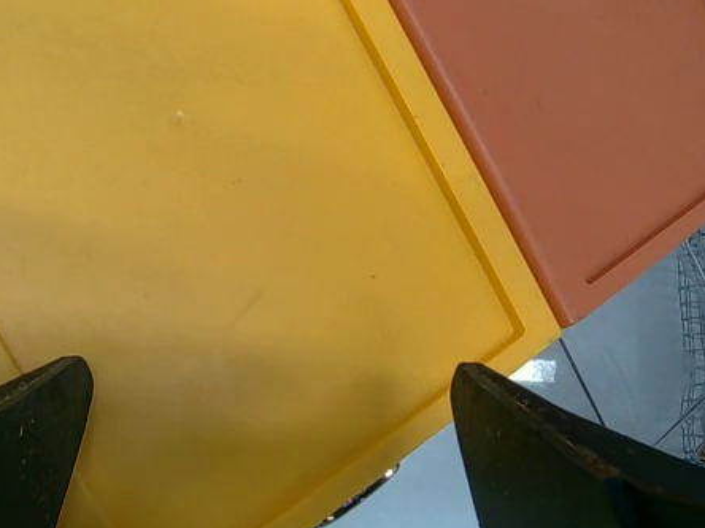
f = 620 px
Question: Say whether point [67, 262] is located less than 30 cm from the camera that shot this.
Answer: Yes

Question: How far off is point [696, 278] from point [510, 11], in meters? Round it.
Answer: 0.44 m

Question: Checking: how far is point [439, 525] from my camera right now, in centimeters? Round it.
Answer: 43 cm

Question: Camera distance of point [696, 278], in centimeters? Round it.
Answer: 58 cm

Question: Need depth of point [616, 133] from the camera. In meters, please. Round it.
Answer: 0.24 m

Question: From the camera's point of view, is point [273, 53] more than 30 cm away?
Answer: No

